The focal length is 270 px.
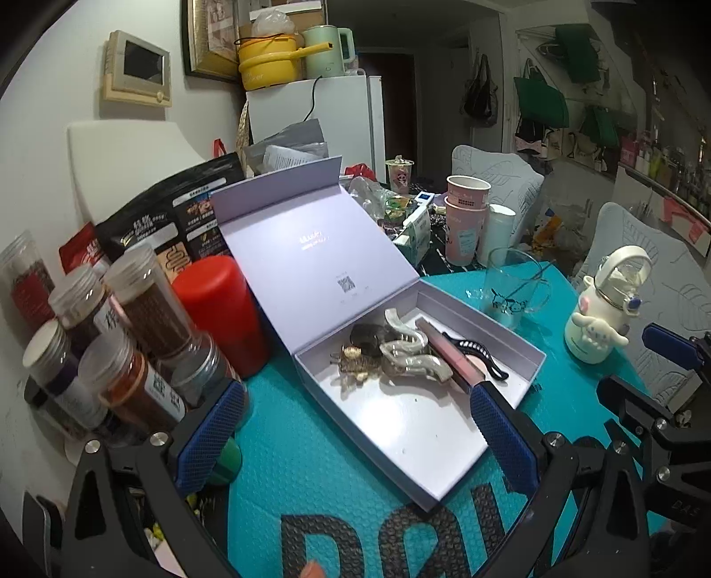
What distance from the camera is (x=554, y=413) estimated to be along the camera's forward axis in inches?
10.31

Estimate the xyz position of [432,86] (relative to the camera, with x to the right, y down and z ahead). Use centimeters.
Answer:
(94.9, -259.4, 244.4)

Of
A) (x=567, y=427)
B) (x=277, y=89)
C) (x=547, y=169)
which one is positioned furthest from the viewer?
(x=547, y=169)

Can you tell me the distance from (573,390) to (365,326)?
322 mm

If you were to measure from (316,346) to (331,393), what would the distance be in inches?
2.48

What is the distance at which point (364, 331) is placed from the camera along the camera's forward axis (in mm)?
345

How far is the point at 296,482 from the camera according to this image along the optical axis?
9.48 inches

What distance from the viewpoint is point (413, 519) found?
0.658 feet

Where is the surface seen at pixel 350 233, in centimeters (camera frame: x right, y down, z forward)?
(-0.5, -10.3, 40.6)

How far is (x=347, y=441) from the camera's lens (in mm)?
277

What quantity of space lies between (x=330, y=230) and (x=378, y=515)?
1.231ft

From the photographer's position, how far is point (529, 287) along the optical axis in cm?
31.7

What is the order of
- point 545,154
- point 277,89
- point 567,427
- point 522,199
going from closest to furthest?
point 567,427 → point 522,199 → point 277,89 → point 545,154

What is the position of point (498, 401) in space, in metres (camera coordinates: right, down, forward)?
(0.054, 0.038, 0.088)

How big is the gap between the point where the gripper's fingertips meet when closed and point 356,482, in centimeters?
18.8

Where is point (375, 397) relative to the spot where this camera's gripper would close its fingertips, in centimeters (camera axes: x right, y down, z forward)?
(2.7, 8.3, 18.7)

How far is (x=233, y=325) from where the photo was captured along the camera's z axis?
30.2cm

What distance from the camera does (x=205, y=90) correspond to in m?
0.56

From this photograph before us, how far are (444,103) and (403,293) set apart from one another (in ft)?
10.08

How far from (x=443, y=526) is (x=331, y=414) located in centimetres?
18.1

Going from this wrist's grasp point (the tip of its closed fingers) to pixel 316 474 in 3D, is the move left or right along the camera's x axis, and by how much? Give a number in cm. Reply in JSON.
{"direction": "left", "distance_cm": 4.0}

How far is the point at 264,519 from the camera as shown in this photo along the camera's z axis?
20.4 centimetres

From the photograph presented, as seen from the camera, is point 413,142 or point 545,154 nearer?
point 545,154

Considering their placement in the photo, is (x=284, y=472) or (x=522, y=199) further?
(x=522, y=199)

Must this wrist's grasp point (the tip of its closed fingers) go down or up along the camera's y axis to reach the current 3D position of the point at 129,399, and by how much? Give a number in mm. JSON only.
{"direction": "down", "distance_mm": 41}

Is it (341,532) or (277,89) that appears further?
(277,89)

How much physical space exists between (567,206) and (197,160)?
2.38 meters
